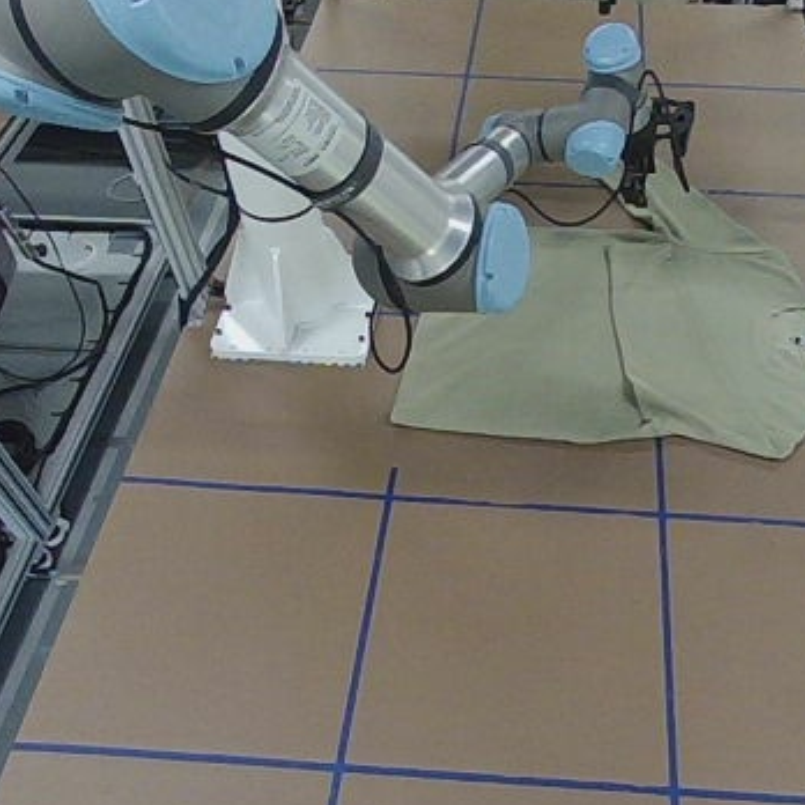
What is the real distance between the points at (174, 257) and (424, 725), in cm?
86.7
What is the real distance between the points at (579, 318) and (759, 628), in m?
0.637
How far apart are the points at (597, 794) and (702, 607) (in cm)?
29.7
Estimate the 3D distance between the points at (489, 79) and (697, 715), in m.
1.557
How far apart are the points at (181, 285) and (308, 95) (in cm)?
82.1
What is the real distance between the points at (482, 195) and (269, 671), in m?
0.688
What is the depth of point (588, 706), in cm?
106.6
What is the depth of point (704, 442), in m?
1.309
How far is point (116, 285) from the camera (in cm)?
258.2
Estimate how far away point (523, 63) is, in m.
1.978
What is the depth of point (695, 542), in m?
1.214
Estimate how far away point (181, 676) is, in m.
1.088
